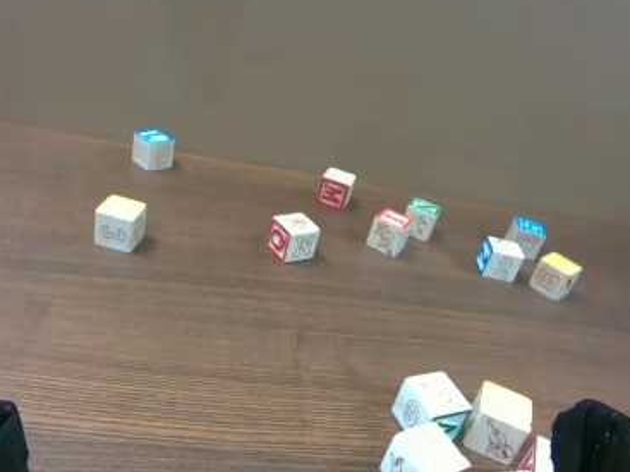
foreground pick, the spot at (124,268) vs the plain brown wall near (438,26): The spot at (124,268)
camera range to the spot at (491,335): 17.5 inches
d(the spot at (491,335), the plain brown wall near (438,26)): 12.7 inches
